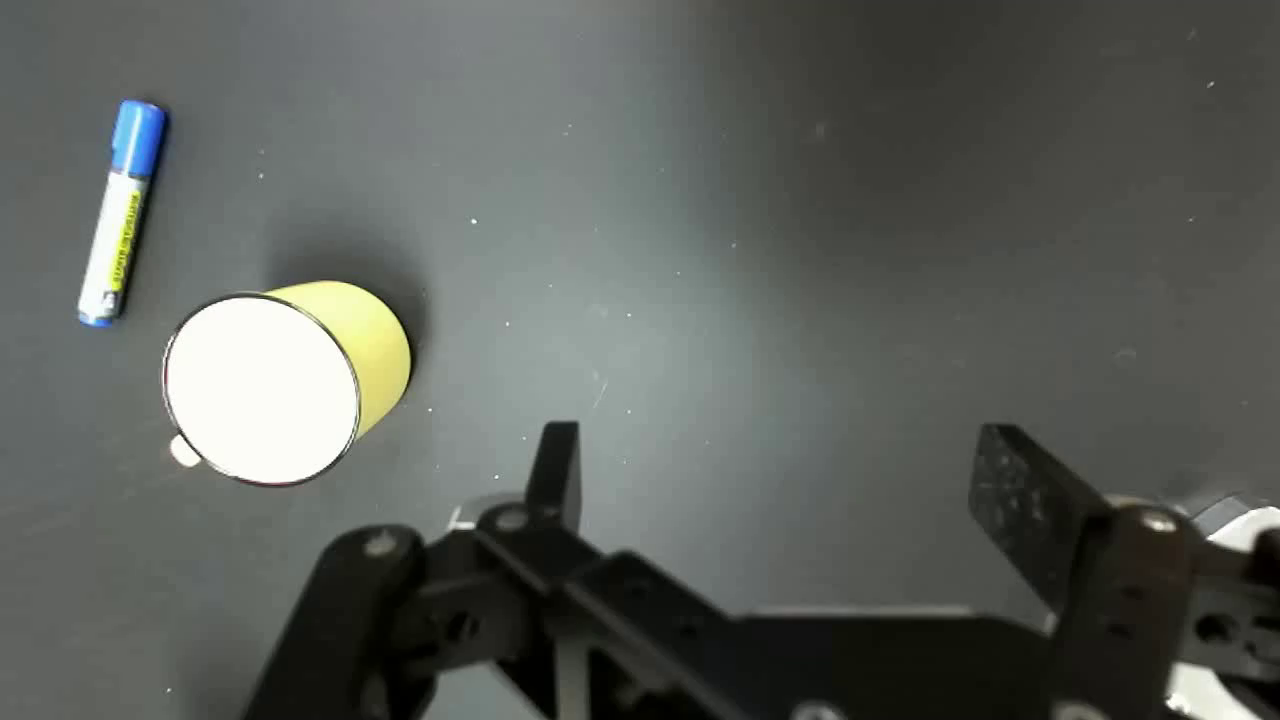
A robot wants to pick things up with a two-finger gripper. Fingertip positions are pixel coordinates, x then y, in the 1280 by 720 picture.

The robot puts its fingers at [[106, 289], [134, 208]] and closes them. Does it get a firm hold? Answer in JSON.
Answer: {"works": false, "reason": "too_narrow"}

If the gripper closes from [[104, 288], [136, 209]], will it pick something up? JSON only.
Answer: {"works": false, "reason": "too_narrow"}

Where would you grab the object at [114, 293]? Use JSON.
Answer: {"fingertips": [[96, 204], [159, 230]]}

